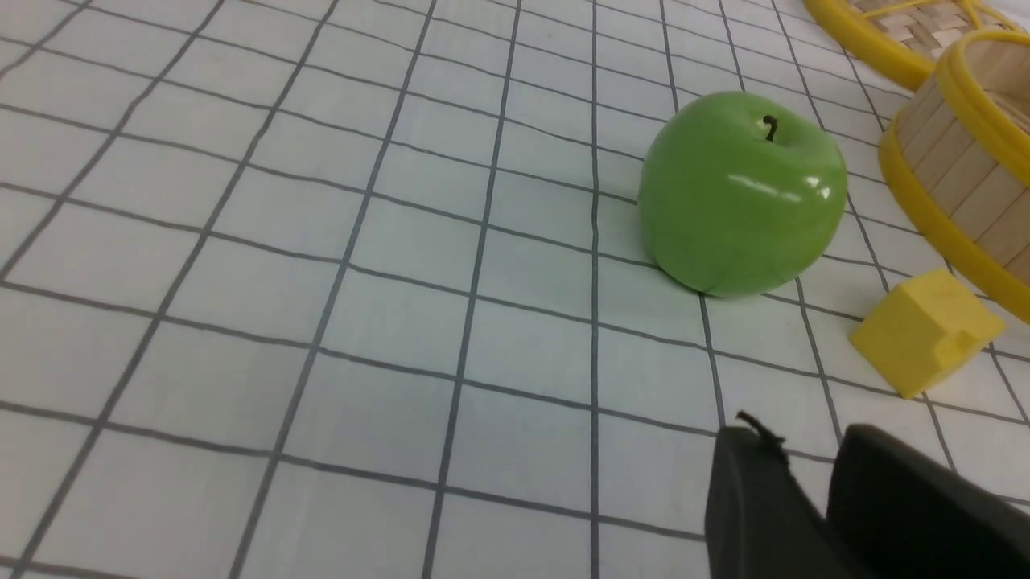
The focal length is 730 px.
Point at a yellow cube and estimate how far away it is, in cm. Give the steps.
Location: (926, 330)
Edge pixels: (880, 374), (969, 289)
Span in the image = √((969 - 880)² + (374 - 289)²) = 123 px
Actual span ≈ 4.8 cm
Depth = focal length × actual span / span in the image = 730 × 4.8 / 123 = 28.5 cm
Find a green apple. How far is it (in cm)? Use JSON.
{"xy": [741, 194], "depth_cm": 26.3}
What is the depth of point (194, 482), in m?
0.20
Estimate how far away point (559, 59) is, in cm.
41.0
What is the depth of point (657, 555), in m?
0.22
